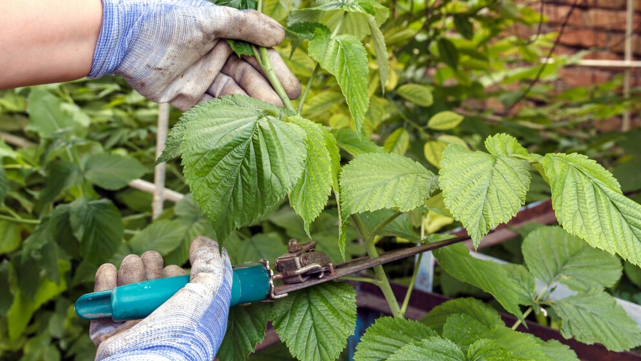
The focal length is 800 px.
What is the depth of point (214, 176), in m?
0.624
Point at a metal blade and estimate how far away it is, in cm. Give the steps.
Location: (364, 265)
Endpoints: (273, 290), (467, 236)
Size in pixels = √((467 − 273)² + (290 − 236)²) = 201 px
Real size ≈ 18.4 cm
Depth = focal length × real size / size in pixels = 800 × 18.4 / 201 = 73.2 cm
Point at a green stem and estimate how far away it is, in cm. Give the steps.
Location: (378, 268)
Endpoints: (355, 214), (399, 317)
Size in pixels = √((399 − 355)² + (317 − 214)²) = 112 px
Real size ≈ 10.9 cm
Depth = focal length × real size / size in pixels = 800 × 10.9 / 112 = 77.9 cm
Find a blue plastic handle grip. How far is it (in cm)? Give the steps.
Location: (163, 290)
Endpoints: (75, 308), (267, 279)
Size in pixels = √((267 − 75)² + (308 − 279)²) = 194 px
Real size ≈ 16.2 cm
Depth = focal length × real size / size in pixels = 800 × 16.2 / 194 = 66.8 cm
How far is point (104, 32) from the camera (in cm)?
77.8
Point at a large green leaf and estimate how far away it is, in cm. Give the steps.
Location: (239, 159)
Endpoints: (223, 239), (244, 97)
Size in pixels = √((244 − 223)² + (239 − 97)²) = 144 px
Real size ≈ 11.3 cm
Depth = focal length × real size / size in pixels = 800 × 11.3 / 144 = 62.8 cm
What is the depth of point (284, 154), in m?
0.633
